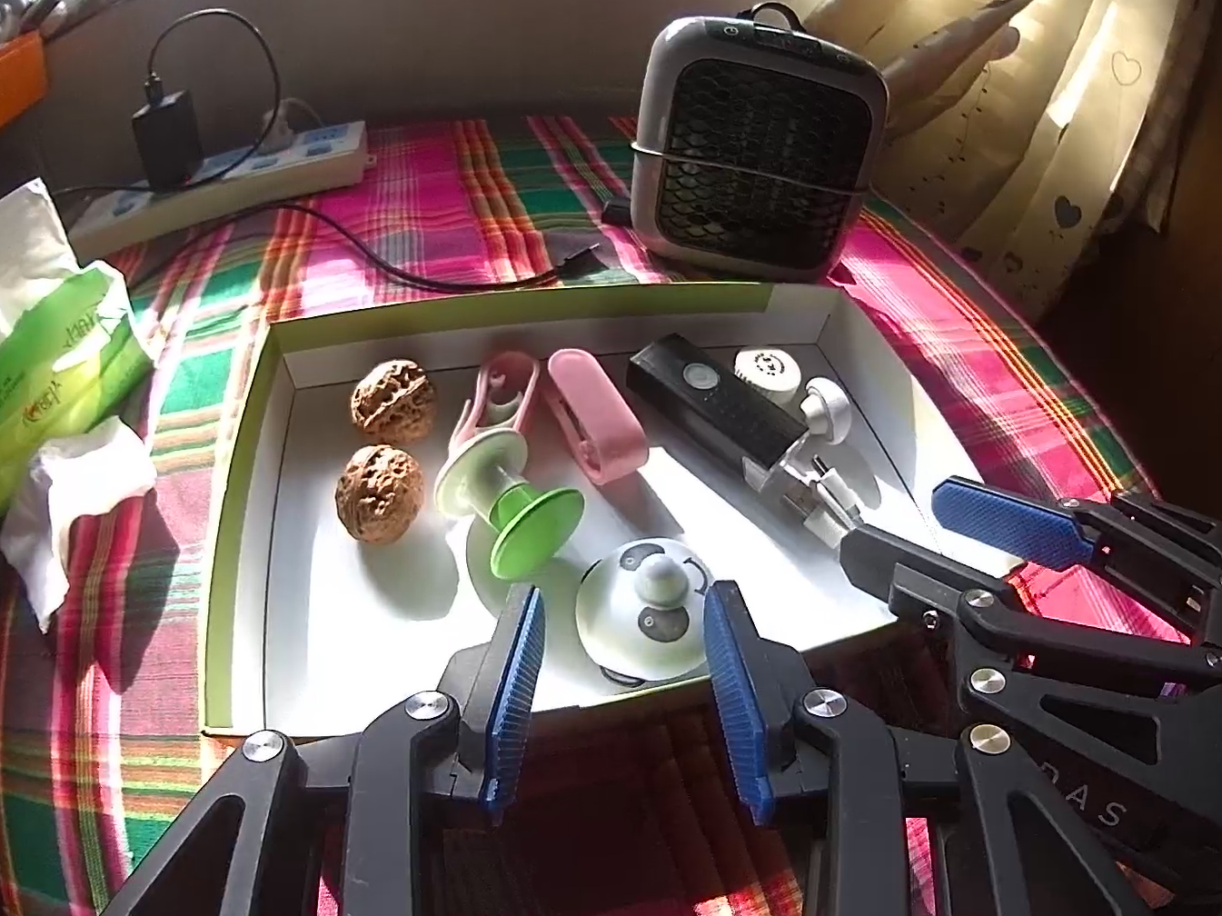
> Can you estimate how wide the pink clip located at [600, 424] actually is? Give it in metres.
Something like 0.024 m.
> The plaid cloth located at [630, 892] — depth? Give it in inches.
Around 4.4 in.
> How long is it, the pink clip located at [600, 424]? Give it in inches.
About 1.9 in.
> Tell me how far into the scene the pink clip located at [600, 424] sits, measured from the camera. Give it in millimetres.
178 mm or so.
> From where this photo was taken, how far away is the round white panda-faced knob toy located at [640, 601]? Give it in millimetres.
140 mm or so.
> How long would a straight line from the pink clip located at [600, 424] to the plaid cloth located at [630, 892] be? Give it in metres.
Estimated: 0.139 m.
